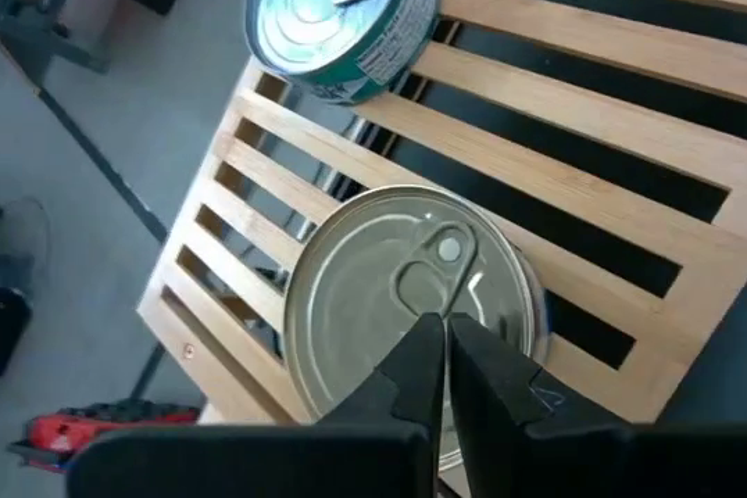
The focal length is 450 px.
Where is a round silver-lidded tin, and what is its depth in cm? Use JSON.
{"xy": [407, 255], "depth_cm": 13.7}
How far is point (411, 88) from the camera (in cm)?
20.0
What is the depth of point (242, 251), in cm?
23.9
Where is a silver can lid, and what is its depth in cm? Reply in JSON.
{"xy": [303, 31], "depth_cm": 18.8}
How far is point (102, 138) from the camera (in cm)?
227.1
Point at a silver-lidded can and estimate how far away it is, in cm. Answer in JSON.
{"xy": [336, 45], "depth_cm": 17.6}
